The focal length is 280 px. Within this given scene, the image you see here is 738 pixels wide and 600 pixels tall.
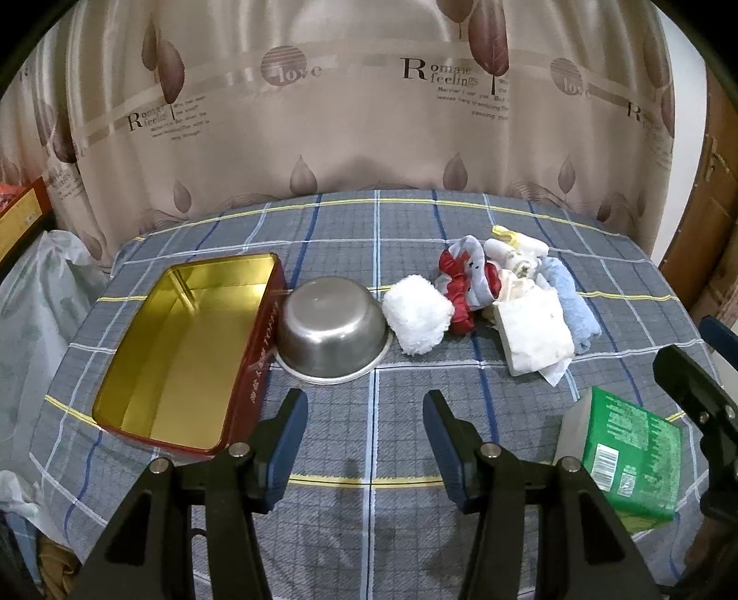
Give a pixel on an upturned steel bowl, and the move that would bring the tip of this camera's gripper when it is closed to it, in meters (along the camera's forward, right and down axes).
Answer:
(330, 326), offset (0.120, -0.029, -0.028)

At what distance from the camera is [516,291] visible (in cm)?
25.7

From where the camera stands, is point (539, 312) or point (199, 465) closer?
point (199, 465)

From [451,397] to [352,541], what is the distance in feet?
0.484

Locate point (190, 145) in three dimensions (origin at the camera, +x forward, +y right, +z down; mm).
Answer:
(390, -330, -329)

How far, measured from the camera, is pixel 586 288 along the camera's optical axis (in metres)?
0.332

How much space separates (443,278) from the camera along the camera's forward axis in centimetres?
32.4

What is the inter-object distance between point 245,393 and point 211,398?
0.069 m

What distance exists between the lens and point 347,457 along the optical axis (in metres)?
0.206

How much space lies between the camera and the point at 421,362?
26.5 cm

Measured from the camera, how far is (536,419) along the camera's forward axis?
0.213 m

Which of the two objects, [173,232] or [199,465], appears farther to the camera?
[173,232]

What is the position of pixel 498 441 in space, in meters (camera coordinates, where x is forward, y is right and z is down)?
(0.204, 0.114, 0.104)

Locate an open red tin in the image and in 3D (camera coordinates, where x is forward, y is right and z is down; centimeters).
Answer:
(185, 351), at (28.1, -20.8, 3.8)

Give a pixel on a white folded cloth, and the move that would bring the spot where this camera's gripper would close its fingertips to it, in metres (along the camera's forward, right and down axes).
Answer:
[534,330], offset (0.099, 0.159, -0.023)

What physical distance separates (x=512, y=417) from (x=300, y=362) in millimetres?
202

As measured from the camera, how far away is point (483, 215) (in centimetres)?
45.4

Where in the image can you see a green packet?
[629,459]

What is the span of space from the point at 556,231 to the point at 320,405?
1.683ft

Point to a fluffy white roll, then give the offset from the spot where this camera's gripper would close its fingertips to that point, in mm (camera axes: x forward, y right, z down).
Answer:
[417,313], offset (120, 48, -40)

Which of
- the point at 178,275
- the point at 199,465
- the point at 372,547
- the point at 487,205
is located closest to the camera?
the point at 199,465

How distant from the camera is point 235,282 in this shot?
1.139 ft

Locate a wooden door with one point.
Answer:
(710, 203)
